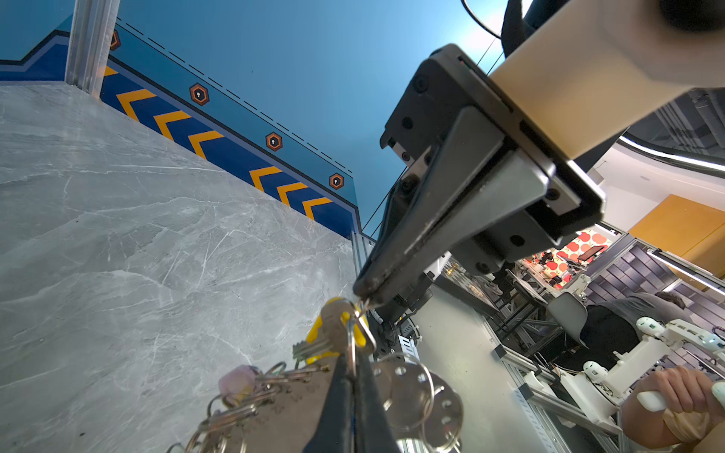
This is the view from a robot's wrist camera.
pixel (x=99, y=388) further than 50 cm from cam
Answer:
No
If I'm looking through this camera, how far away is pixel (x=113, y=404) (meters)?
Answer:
0.219
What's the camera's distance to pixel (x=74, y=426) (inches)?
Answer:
7.8
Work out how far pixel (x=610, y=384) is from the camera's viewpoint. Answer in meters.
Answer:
0.784
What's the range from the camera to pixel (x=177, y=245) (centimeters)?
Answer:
38.2
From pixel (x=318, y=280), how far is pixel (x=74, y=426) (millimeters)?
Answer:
354
